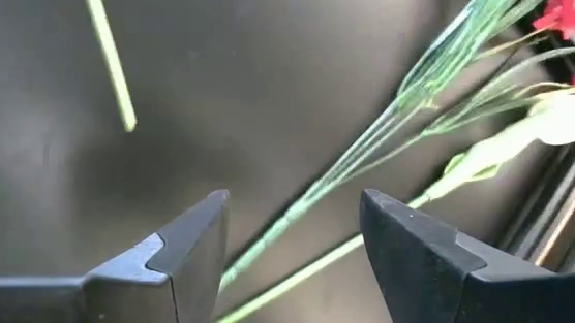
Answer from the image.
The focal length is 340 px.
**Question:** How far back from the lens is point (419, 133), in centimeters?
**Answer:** Point (419, 133) sits about 25.5 cm away.

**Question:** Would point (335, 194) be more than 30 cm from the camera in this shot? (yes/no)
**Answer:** No

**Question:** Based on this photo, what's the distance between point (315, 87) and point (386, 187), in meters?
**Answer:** ~0.090 m

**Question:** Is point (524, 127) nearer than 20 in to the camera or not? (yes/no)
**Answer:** Yes

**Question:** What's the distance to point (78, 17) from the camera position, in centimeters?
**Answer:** Roughly 16.6 cm.

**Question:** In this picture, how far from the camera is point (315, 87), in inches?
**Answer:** Around 8.7 in.

